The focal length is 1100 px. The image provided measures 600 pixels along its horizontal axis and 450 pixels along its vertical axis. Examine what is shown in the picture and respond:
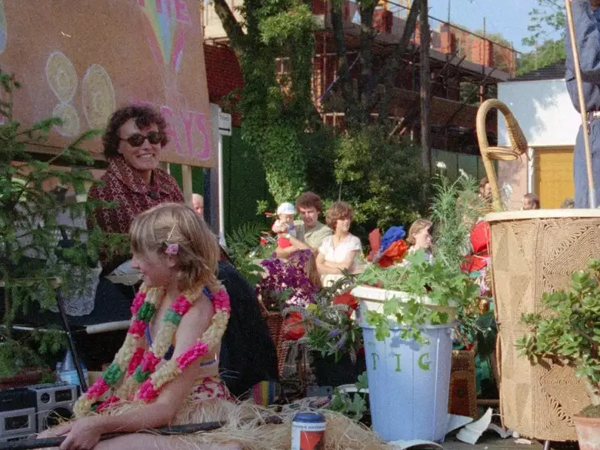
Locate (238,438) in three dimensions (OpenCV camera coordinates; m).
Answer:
(-0.18, 0.65, 3.37)

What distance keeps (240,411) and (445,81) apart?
2665 centimetres

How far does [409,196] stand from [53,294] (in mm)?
17291

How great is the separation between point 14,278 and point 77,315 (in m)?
0.36

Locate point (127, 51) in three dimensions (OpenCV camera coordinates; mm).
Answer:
(-815, -827, 5409)

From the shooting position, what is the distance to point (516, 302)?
3.62 meters

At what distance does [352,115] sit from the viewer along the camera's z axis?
22020 mm

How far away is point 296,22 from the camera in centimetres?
1862

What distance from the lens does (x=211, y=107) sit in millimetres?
7378

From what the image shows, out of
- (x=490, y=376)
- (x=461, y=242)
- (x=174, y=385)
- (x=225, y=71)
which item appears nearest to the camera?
(x=174, y=385)

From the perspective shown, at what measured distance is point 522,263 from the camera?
3587 millimetres

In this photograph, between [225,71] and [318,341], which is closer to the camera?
[318,341]

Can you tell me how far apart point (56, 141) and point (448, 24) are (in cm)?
2568

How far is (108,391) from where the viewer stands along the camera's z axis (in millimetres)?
3797

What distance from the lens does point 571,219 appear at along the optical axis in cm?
347

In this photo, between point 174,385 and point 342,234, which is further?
point 342,234

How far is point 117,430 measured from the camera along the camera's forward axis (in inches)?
135

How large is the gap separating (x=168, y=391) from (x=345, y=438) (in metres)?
0.62

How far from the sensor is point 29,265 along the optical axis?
4023mm

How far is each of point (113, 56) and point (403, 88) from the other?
24.1 m

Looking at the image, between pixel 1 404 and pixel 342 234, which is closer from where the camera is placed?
pixel 1 404

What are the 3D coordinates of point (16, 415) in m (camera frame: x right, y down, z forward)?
(-0.91, 0.62, 3.68)

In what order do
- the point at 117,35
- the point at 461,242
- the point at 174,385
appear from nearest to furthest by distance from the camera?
1. the point at 174,385
2. the point at 117,35
3. the point at 461,242
